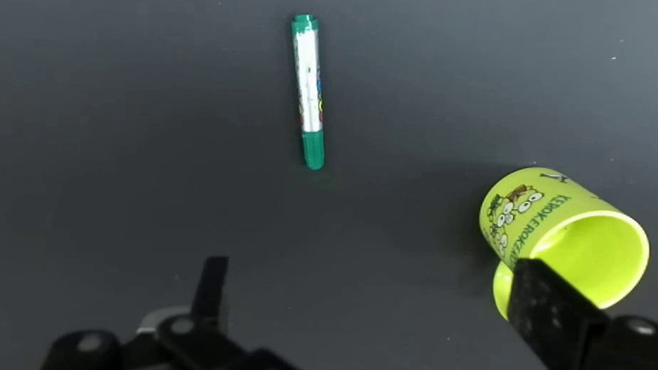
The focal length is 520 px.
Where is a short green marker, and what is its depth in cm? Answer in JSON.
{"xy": [303, 23], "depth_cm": 37.7}
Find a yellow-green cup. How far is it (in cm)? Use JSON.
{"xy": [546, 221], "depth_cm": 36.9}
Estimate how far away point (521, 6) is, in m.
0.39
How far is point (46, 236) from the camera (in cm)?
46.7
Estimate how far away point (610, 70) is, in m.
0.41
